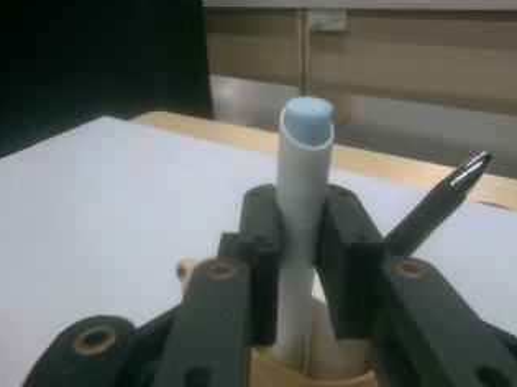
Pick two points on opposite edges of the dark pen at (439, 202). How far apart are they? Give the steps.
True size ≈ 1.1 cm
Opposite edges: (429, 192), (450, 213)
Size in the image = √((450 − 429)² + (213 − 192)²) = 30 px
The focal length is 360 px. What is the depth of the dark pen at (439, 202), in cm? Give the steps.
Distance from the camera = focal length × true size / size in the image = 360 × 1.1 / 30 = 13.2 cm
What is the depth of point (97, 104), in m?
1.000
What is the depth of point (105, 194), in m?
0.369
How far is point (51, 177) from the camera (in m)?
0.407
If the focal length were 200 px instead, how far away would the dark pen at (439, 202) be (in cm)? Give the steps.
Distance from the camera = focal length × true size / size in the image = 200 × 1.1 / 30 = 7.3 cm
